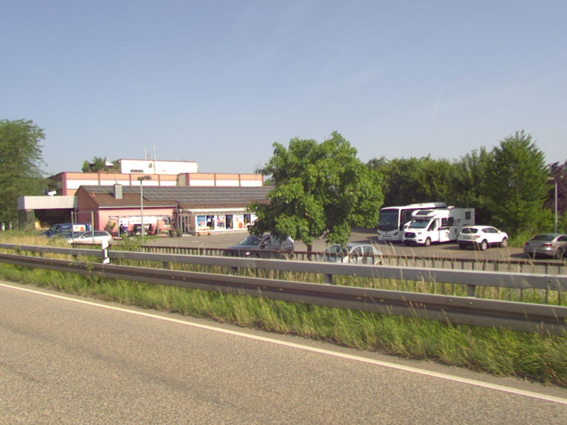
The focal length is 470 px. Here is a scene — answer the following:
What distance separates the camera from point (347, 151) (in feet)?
58.8

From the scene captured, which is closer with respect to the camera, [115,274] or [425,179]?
[115,274]

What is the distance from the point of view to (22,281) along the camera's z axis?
1250 cm

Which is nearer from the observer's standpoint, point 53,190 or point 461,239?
point 461,239

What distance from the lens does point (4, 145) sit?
6407 centimetres

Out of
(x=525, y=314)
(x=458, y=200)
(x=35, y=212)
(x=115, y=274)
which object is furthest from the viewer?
(x=35, y=212)

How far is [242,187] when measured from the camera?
71649 mm

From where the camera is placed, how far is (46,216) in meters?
62.7

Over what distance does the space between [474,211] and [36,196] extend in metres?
58.6

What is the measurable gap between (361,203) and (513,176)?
72.5 ft

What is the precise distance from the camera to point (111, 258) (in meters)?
10.7

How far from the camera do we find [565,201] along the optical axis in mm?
52164

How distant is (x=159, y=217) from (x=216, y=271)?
44.6 meters

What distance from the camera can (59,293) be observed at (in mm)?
10575

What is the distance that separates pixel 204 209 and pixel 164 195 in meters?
6.00

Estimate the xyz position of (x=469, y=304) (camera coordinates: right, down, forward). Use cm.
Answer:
(538, 259, 1385)

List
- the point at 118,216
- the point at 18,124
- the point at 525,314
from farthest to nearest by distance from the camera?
the point at 18,124 → the point at 118,216 → the point at 525,314

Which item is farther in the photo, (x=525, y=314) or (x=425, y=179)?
(x=425, y=179)

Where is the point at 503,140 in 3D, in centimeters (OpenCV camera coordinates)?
(1639, -524, 3596)

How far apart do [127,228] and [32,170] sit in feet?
83.7

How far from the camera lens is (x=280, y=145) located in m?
18.4

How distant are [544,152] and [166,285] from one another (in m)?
33.0

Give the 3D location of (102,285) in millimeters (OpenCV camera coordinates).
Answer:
(-4058, 1591, 10442)
